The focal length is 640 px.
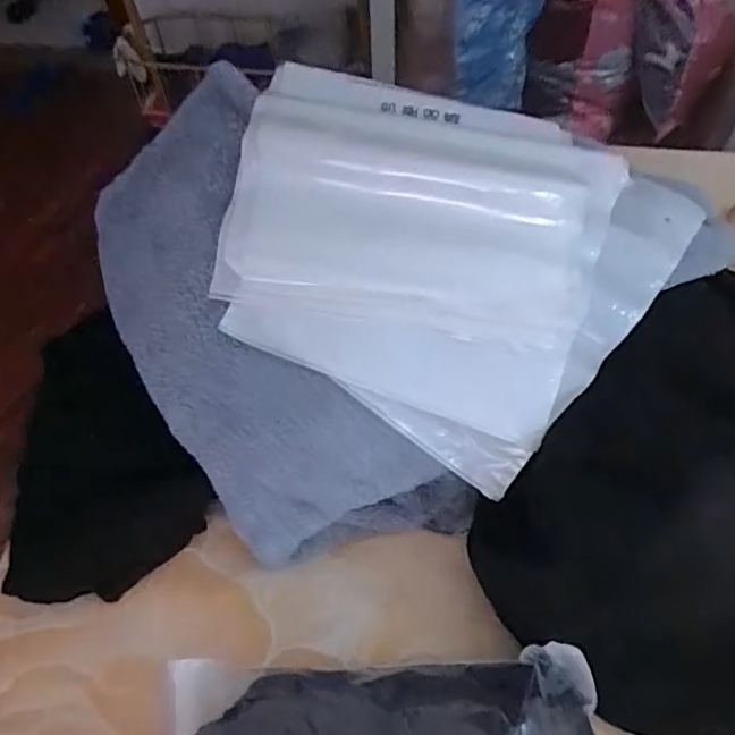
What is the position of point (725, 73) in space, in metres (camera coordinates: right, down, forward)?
(0.762, -0.627, 1.355)

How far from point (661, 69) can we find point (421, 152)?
3.685 ft

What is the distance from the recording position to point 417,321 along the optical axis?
23.39 inches

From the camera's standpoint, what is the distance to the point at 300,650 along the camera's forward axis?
2.069 feet

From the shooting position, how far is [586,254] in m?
0.61

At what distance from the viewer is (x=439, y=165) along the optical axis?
616 mm

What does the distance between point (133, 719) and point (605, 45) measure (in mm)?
1551

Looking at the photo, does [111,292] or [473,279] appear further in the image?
[111,292]

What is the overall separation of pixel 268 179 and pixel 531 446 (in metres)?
0.35

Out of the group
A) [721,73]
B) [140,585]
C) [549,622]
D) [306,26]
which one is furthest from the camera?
[306,26]

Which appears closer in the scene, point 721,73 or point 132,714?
point 132,714

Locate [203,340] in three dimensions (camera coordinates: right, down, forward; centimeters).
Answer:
(-15.7, -2.6, 61.0)

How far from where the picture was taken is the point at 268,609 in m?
0.65

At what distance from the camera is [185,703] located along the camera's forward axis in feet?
1.85

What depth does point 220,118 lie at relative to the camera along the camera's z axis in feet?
2.23

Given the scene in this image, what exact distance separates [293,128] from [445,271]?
0.674ft

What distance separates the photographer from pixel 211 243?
65.6 cm

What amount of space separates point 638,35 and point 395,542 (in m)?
1.31

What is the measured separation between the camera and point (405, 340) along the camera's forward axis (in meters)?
0.60

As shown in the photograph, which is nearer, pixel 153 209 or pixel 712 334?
pixel 712 334

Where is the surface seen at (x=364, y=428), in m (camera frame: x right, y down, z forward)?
(-0.003, 0.057, 0.600)

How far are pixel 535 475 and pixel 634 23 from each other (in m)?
1.25

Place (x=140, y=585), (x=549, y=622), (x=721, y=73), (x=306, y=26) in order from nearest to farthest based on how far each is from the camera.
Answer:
1. (x=549, y=622)
2. (x=140, y=585)
3. (x=721, y=73)
4. (x=306, y=26)
